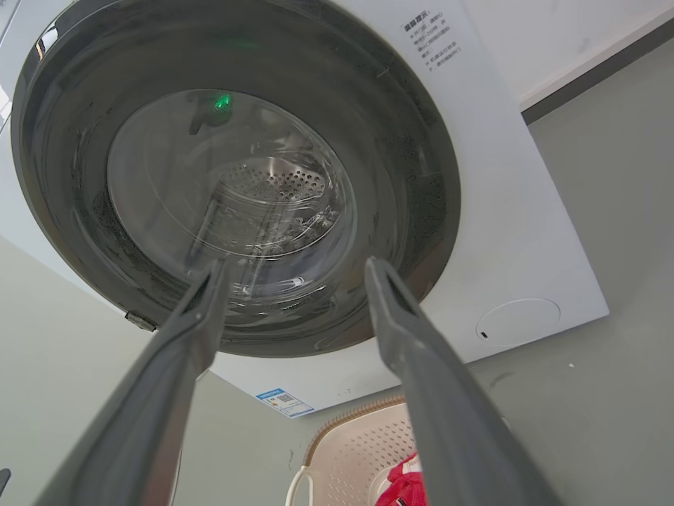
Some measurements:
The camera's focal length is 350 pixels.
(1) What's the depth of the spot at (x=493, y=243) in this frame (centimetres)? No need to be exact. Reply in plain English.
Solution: I'd say 45 centimeters.
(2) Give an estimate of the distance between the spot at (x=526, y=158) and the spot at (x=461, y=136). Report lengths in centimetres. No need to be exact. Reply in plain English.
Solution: Roughly 8 centimeters.
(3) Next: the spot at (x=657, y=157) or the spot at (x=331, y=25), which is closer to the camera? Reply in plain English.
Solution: the spot at (x=331, y=25)
